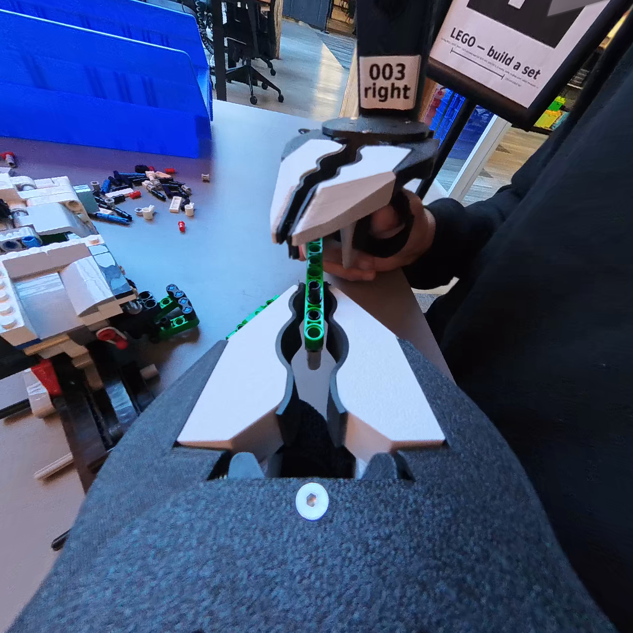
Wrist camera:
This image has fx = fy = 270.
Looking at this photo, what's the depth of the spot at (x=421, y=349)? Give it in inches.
Maybe 8.9 in.

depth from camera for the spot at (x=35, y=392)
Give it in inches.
The depth is 5.6 in.

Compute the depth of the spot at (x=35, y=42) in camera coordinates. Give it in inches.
The spot at (x=35, y=42) sits about 9.1 in away.

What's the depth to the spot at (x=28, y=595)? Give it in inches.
Somewhere near 4.2 in.

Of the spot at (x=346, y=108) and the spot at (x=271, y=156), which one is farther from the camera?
Probably the spot at (x=346, y=108).

